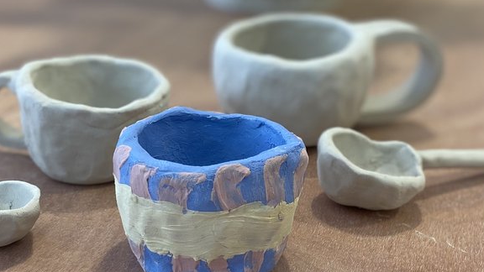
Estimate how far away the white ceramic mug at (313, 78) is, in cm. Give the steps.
Edge pixels: (212, 78), (441, 78)
True size ~ 13.5 cm
Apparent size = 441 - 212 = 229 px
Focal length ~ 940 px
Depth = focal length * true size / apparent size = 940 * 13.5 / 229 = 55.4 cm
